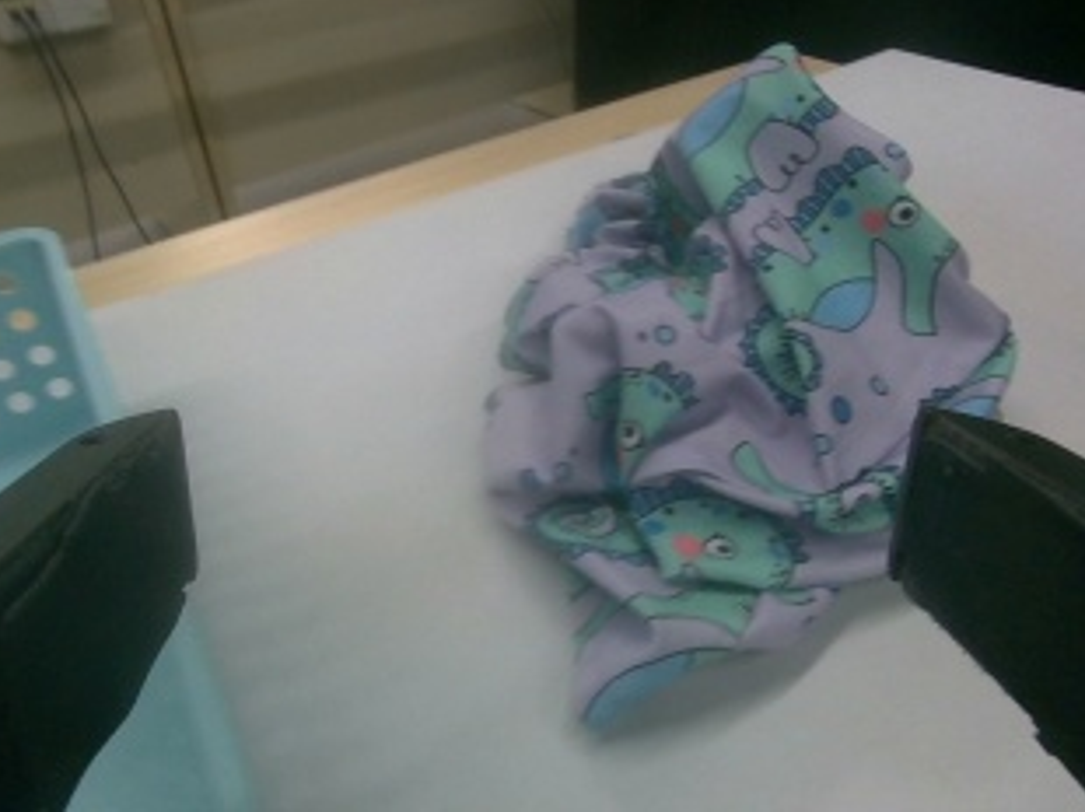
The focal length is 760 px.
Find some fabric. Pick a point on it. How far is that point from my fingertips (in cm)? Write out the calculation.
Where the fingertips would meet: at (527, 442), depth ≈ 11.4 cm
Fabric: at (754, 316), depth ≈ 23.8 cm
Forward = object depth − fingertip depth = 23.8 − 11.4 = 12.4 cm
Right of the fingertips ≈ 8.2 cm
Down from the fingertips ≈ -3.1 cm
Total distance = √(forward² + right² + down²) = √(12.4² + 8.2² + (-3.1)²) = 15.2 cm
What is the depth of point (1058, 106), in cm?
50.1
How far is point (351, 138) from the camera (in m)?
1.610
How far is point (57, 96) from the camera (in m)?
1.244
